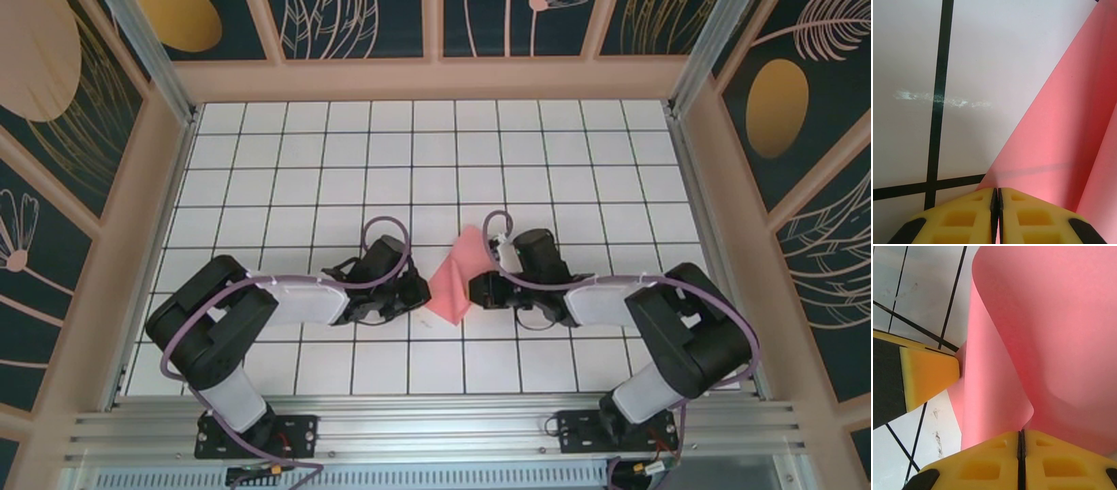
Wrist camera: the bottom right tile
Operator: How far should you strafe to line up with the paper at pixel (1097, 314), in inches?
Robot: Should be 1.2 in right.
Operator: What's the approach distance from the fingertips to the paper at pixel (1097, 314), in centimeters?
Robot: Roughly 3.1 cm ahead of the tips.
